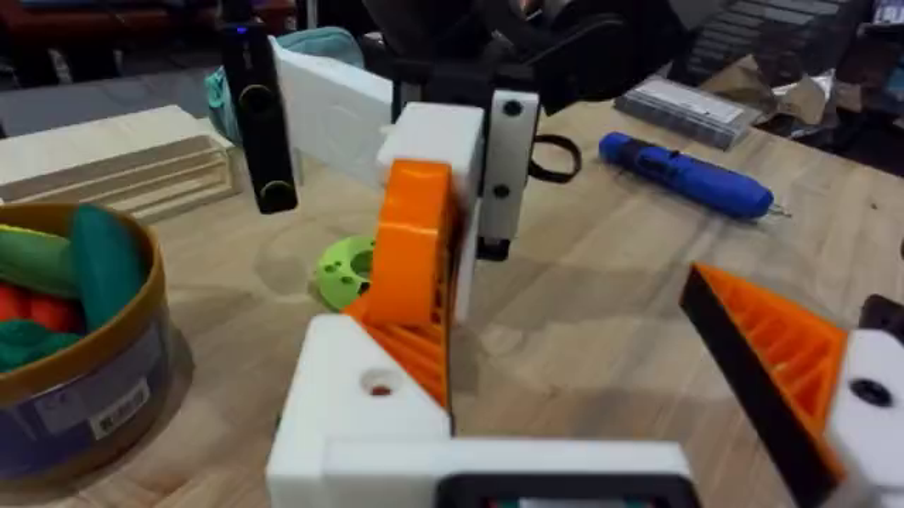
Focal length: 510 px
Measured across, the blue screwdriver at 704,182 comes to 4.2 cm.
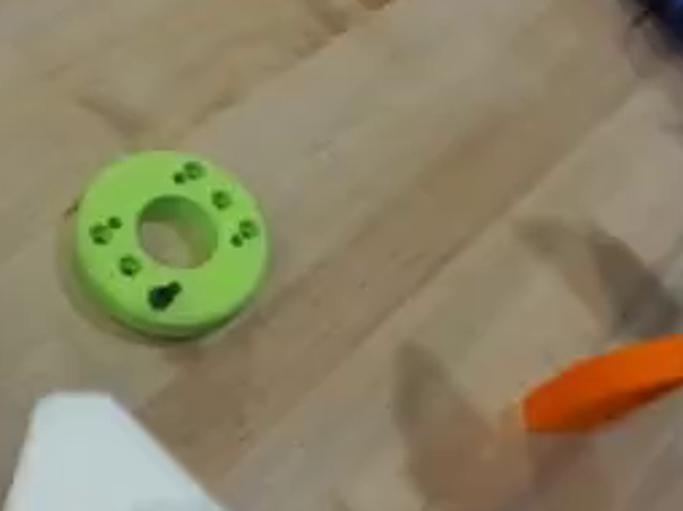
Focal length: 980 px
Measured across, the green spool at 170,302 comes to 8.6 cm.
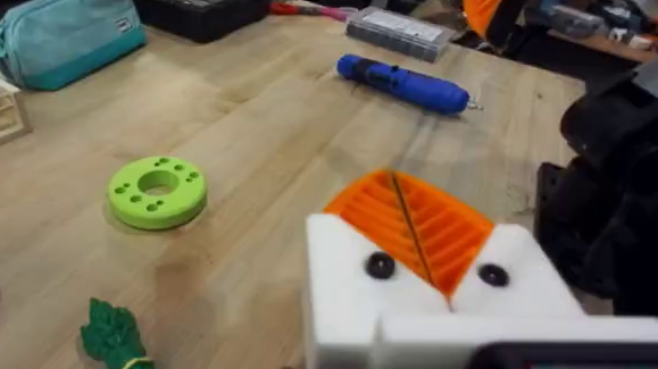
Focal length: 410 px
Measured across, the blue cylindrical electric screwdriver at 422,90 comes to 4.0 cm.
